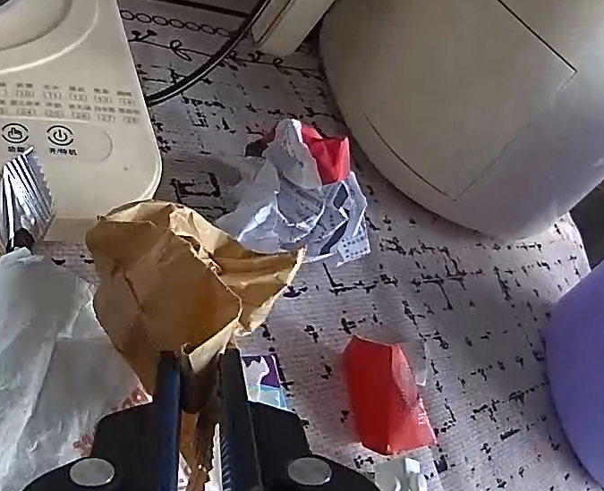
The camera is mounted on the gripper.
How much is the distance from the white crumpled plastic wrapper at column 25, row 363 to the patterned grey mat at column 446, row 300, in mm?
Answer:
239 mm
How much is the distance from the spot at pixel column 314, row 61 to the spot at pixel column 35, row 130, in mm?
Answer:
249 mm
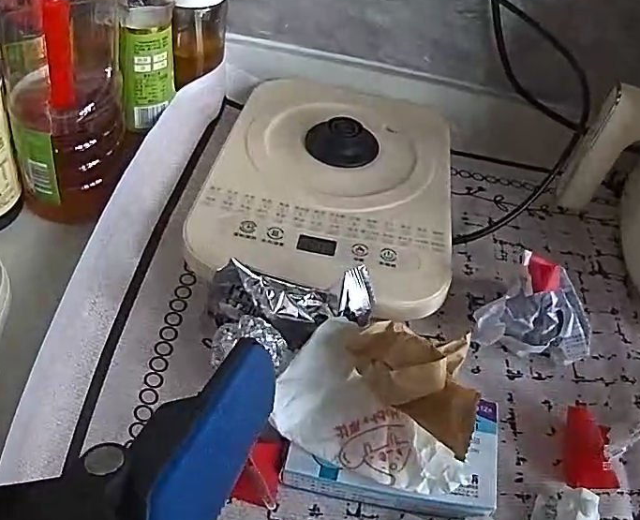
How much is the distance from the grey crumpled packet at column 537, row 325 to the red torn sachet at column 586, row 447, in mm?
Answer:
80 mm
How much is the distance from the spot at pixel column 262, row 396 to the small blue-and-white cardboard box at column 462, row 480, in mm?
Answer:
179 mm
